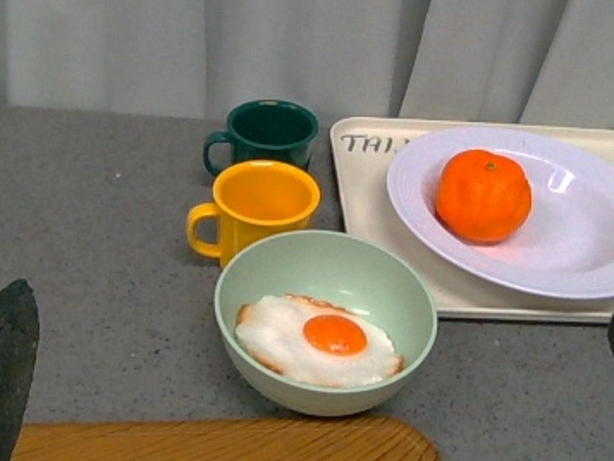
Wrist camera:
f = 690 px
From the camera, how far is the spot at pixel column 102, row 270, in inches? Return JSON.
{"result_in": 20.1}
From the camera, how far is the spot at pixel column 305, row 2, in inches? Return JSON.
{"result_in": 25.0}
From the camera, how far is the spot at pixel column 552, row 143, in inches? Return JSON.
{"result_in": 26.5}
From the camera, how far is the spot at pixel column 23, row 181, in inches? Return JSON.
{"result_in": 23.4}
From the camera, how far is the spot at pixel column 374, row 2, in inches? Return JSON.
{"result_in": 24.6}
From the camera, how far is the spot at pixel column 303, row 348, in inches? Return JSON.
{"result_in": 17.0}
